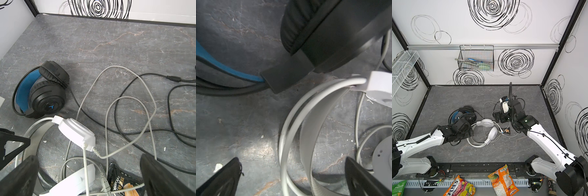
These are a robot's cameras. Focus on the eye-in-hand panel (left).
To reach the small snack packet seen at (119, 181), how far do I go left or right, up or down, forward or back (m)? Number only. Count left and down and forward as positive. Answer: (-0.068, +0.173, +0.073)
